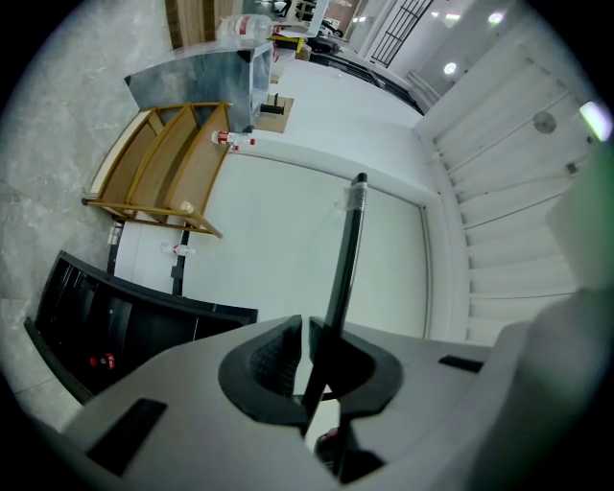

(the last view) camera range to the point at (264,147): 92cm.
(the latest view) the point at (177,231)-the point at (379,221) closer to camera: The point at (177,231).
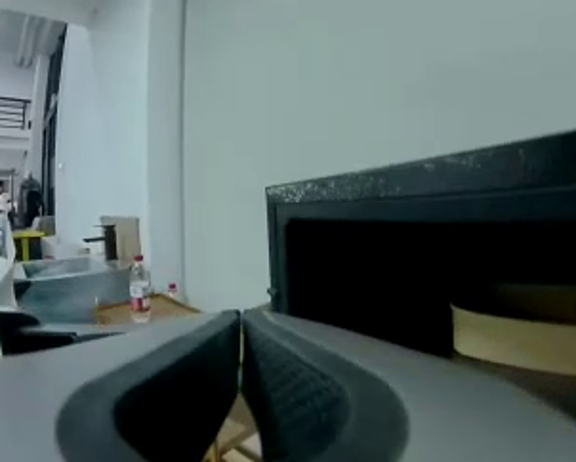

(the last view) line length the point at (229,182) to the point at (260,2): 73cm.
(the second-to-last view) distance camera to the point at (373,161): 106cm.
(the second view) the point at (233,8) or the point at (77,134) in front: The point at (233,8).
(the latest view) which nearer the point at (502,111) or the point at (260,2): The point at (502,111).
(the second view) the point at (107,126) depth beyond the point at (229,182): 33cm.
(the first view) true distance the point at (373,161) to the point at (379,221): 51cm.
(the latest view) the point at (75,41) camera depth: 201cm.
